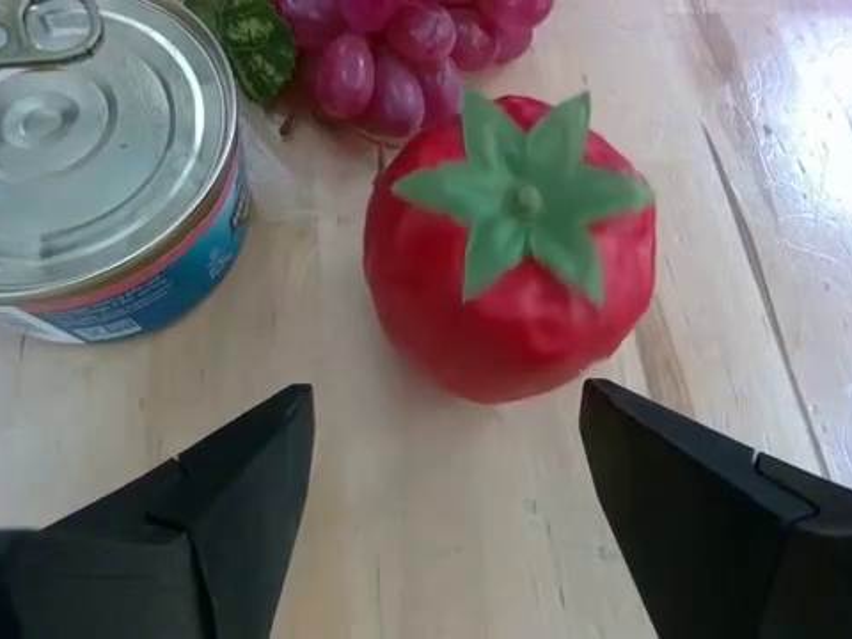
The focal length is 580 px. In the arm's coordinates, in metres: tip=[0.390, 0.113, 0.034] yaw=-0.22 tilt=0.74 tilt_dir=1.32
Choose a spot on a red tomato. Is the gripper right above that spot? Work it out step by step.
Red tomato: pixel (512, 249)
Going straight down, the gripper lands at: (440, 449)
Error right in the image ≈ 0.008 m
Error up in the image ≈ 0.026 m
Image right, in the arm's axes = (cos(yaw), sin(yaw)) = (cos(-0.22), sin(-0.22)) = (0.976, -0.218)
Image up, in the arm's axes = (-sin(yaw), cos(yaw)) = (0.218, 0.976)
Move = error right × image right + error up × image up = 0.008 × (0.976, -0.218) + 0.026 × (0.218, 0.976) = (0.013, 0.024) m
New position = tip + move = (0.390, 0.113) + (0.013, 0.024) = (0.403, 0.137) m
Length of the move = √(0.013² + 0.024²) = 0.027 m
Lined up (within 0.02 m)? 0.027 ≥ 0.02, so no
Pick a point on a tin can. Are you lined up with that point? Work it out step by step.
Tin can: pixel (36, 151)
Going straight down, the gripper lands at: (440, 449)
Error right in the image ≈ -0.092 m
Error up in the image ≈ 0.056 m
Image right, in the arm's axes = (cos(yaw), sin(yaw)) = (cos(-0.22), sin(-0.22)) = (0.976, -0.218)
Image up, in the arm's axes = (-sin(yaw), cos(yaw)) = (0.218, 0.976)
Move = error right × image right + error up × image up = -0.092 × (0.976, -0.218) + 0.056 × (0.218, 0.976) = (-0.078, 0.075) m
New position = tip + move = (0.390, 0.113) + (-0.078, 0.075) = (0.312, 0.188) m
Length of the move = √((-0.078)² + 0.075²) = 0.108 m
Lined up (within 0.02 m)? 0.108 ≥ 0.02, so no
